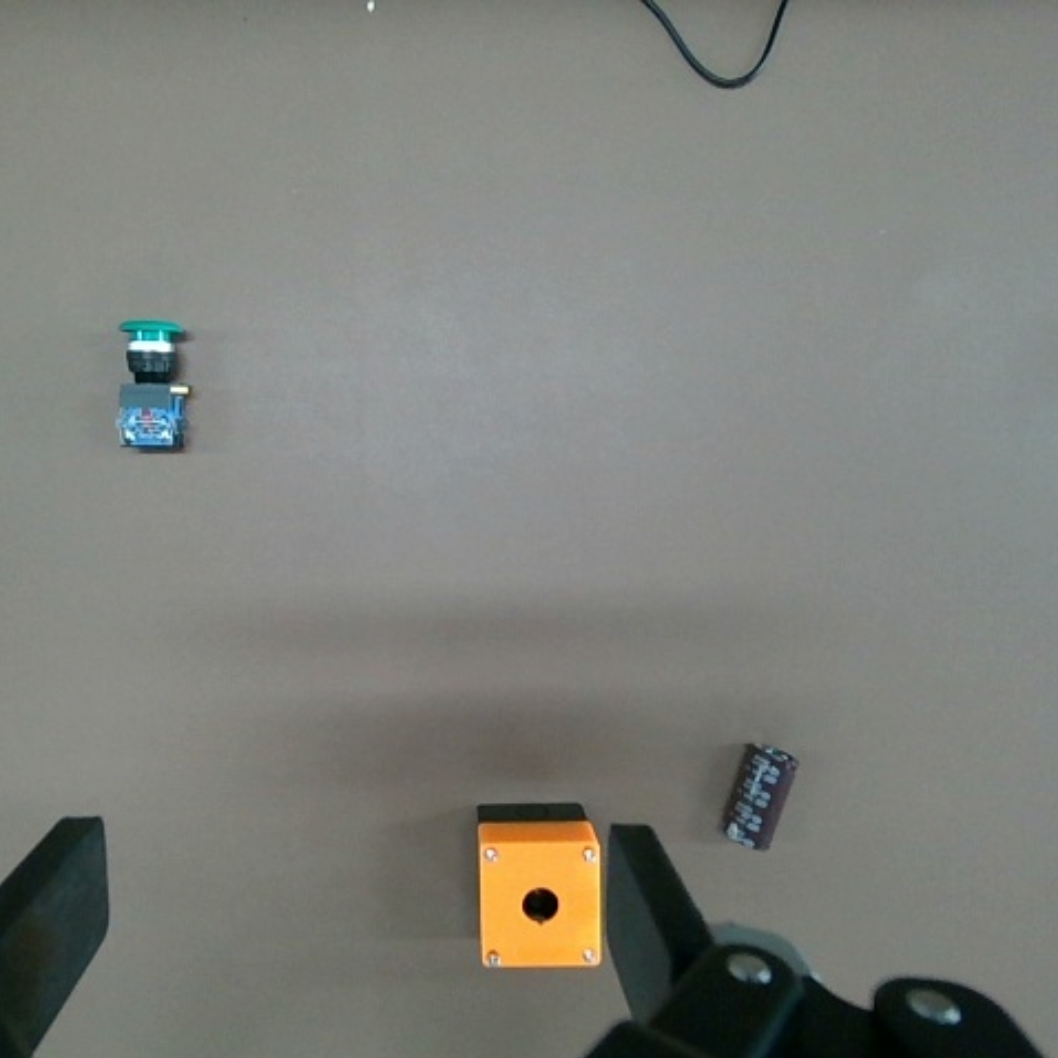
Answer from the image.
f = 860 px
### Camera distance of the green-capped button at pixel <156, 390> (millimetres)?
~529 millimetres

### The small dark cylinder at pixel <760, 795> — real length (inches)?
~2.5 inches

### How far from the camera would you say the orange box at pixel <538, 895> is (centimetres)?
~53.3 centimetres

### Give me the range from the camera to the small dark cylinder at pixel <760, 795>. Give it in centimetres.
~54.3 centimetres

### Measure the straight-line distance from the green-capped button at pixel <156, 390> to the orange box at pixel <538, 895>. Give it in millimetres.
~394 millimetres

